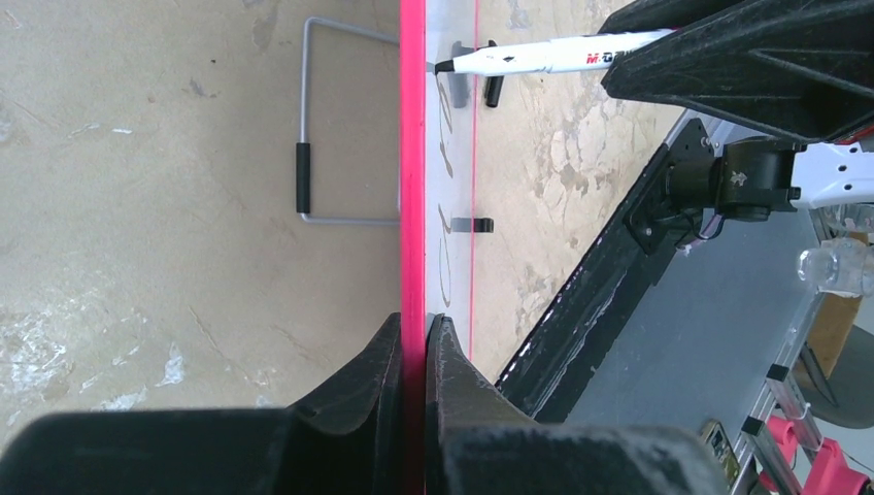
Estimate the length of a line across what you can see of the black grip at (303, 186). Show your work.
Real size ≈ 5.3 cm
Edges: (303, 142), (303, 212)
Apparent size = 212 - 142 = 70 px
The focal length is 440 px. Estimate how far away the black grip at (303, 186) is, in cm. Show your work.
Distance = focal length · real size / apparent size = 440 · 5.3 / 70 = 33.3 cm
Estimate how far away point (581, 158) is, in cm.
50.4
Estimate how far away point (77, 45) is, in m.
0.262
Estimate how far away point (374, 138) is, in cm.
36.6
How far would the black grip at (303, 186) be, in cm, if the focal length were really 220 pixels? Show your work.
Distance = focal length · real size / apparent size = 220 · 5.3 / 70 = 16.7 cm
